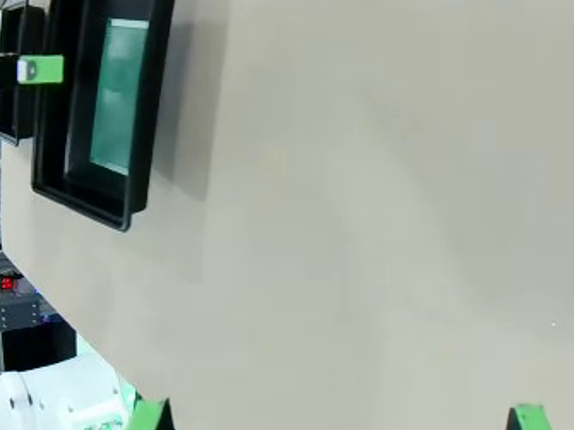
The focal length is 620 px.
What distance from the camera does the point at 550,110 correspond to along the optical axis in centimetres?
24.2

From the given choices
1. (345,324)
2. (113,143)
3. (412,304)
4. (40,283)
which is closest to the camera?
(412,304)

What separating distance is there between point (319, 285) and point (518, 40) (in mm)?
181

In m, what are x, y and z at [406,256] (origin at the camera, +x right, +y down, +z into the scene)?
(0.061, 0.021, 0.308)

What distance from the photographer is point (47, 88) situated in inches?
19.72

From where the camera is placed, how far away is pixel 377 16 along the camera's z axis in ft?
1.027

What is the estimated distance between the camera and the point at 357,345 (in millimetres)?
339

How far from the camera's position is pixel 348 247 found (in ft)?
1.112

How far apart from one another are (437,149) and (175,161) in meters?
0.248

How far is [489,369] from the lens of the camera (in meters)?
0.272

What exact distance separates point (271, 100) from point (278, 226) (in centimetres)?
8.0

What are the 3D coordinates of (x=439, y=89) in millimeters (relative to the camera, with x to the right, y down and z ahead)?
(73, -61, 287)

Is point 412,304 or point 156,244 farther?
point 156,244

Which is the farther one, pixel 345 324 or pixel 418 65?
pixel 345 324

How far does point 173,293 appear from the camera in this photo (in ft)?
1.612

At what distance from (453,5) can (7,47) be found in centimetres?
71.7

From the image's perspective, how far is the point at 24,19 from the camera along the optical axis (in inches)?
27.12

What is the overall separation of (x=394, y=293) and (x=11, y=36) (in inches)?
28.21

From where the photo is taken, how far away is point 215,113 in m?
0.432

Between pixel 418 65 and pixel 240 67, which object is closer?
pixel 418 65

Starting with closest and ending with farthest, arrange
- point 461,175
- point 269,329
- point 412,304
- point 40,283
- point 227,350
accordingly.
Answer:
1. point 461,175
2. point 412,304
3. point 269,329
4. point 227,350
5. point 40,283

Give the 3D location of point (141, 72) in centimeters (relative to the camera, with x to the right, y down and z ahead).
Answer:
(-10.4, -10.1, 42.2)

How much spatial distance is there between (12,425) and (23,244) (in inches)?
10.47
